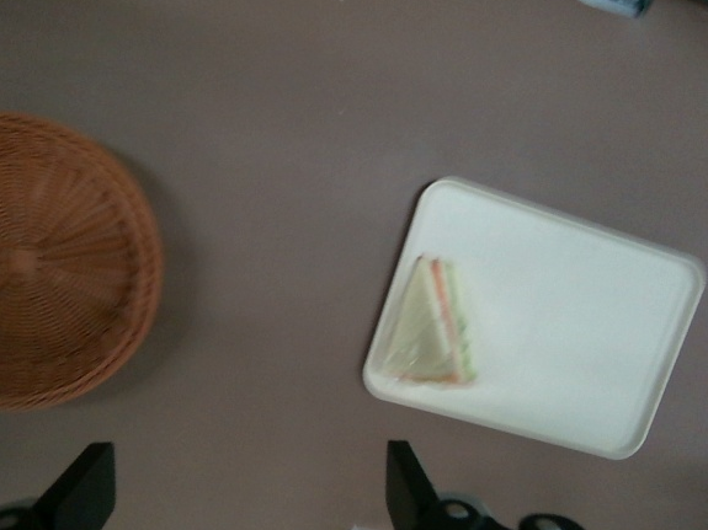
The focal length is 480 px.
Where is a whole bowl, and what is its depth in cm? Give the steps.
Position in the image: (25, 260)
Edges: (41, 119), (41, 406)
Size in the image = 406 - 119 = 287 px
Real size ≈ 28.0 cm
Distance from the camera = focal length × real size / size in the image = 480 × 28.0 / 287 = 46.8 cm
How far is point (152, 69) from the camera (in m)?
0.504
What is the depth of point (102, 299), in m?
0.508
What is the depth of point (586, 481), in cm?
60.4
